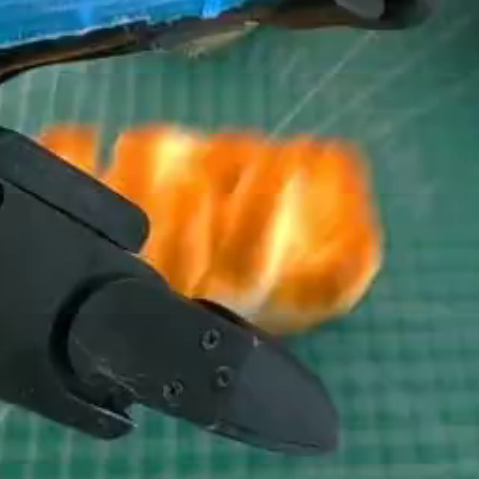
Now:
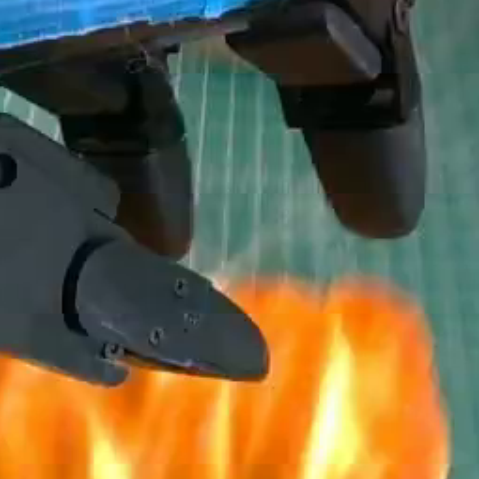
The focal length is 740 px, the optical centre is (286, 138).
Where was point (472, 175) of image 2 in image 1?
[398, 146]
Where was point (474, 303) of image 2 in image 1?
[402, 251]
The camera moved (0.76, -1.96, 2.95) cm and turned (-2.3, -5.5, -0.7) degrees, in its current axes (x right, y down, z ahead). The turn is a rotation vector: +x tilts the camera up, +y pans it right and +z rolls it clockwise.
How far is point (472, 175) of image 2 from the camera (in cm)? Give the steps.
Match in image 1: (398, 146)
Lens distortion: small
With the camera's turn undone = (398, 146) rotated by (2.3, 5.5, 0.7) degrees = (472, 118)
Parallax in y = 118 − 175 = -57 px
Pixels from centre = 118 − 138 = -20 px
Depth = (focal length × move down − pixels from centre × move ahead) / parallax = (740 × (-1.96) − (-20) × 2.95) / (-57) = (-1450.4 − (-59)) / (-57) = -1391.4 / (-57) = 24.4 cm
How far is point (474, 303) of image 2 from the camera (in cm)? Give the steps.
Match in image 1: (402, 251)
Lens distortion: small
With the camera's turn undone = (402, 251) rotated by (2.3, 5.5, 0.7) degrees = (474, 225)
Parallax in y = 225 − 303 = -78 px
Pixels from centre = 225 − 138 = 87 px
Depth = (focal length × move down − pixels from centre × move ahead) / parallax = (740 × (-1.96) − 87 × 2.95) / (-78) = (-1450.4 − 256.65) / (-78) = -1707.05 / (-78) = 21.9 cm
